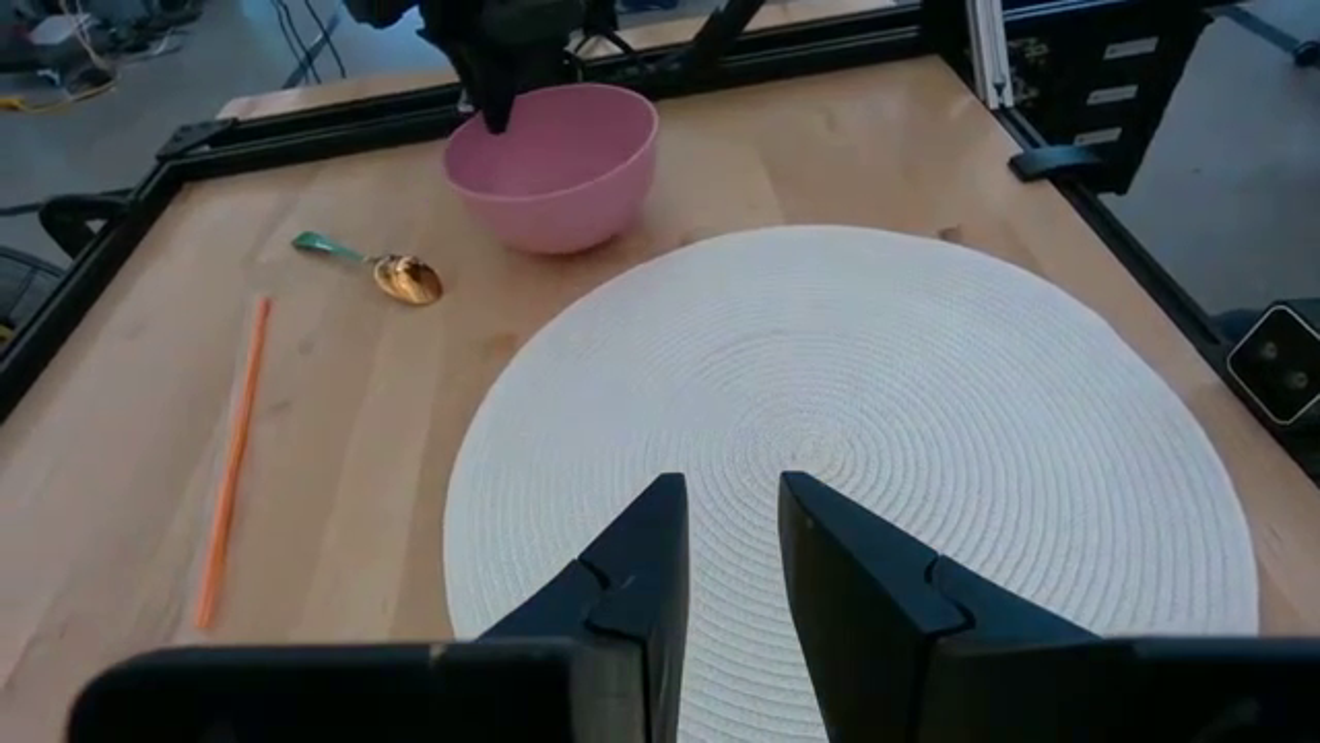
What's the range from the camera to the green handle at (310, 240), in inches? Its depth is about 20.9 inches.
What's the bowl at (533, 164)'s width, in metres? 0.144 metres wide.
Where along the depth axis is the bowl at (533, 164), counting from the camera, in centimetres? Depth: 51.1 centimetres.
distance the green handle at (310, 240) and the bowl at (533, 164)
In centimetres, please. They're about 19.1 centimetres apart.
